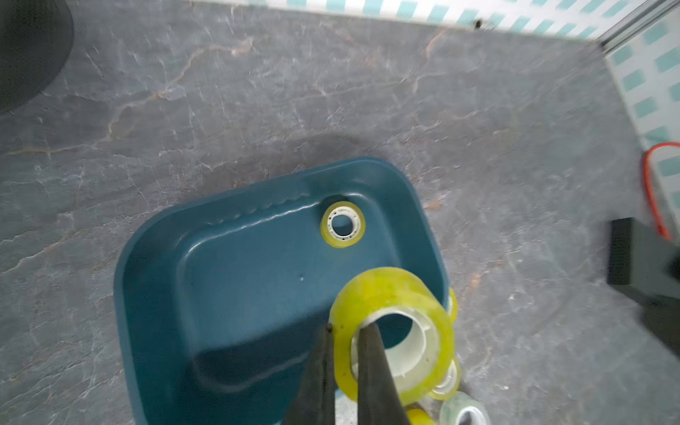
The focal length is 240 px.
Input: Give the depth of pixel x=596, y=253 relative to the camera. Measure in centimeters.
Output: Its depth is about 35.0cm.
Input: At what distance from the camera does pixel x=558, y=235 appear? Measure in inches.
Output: Approximately 13.5in.
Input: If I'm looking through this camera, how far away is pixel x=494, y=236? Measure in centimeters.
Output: Looks like 31.7cm.
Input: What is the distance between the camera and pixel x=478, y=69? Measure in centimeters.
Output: Close to 38.4cm.
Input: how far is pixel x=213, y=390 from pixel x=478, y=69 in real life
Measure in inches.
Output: Somewhere around 20.4in.
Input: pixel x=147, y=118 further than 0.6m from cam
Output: No.
